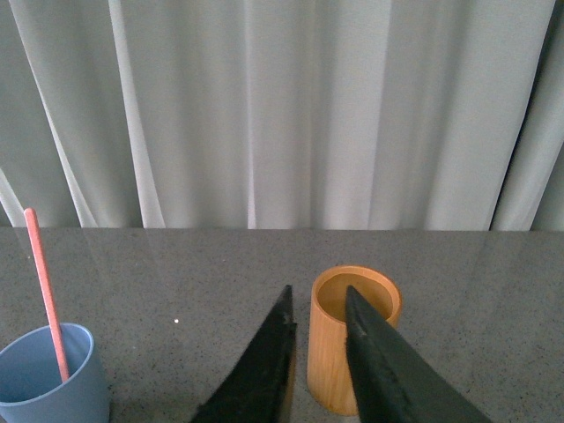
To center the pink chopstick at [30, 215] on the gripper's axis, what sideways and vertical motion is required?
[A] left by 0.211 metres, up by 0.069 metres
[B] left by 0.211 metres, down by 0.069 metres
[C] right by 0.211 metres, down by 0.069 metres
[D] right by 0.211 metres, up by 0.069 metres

B

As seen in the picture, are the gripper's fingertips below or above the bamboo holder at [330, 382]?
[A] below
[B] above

B

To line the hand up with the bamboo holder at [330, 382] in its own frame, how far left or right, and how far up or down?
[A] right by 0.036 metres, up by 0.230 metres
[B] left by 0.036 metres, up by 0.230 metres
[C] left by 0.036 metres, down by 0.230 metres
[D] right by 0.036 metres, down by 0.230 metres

D

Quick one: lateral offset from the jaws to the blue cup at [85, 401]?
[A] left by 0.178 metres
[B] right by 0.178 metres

A

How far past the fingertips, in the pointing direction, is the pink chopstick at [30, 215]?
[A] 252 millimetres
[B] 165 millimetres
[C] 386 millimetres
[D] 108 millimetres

B

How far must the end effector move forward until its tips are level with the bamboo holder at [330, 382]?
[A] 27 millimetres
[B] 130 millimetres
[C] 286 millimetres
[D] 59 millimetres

B

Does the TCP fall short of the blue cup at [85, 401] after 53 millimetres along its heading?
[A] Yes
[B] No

A

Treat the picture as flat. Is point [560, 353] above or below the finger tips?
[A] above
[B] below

B

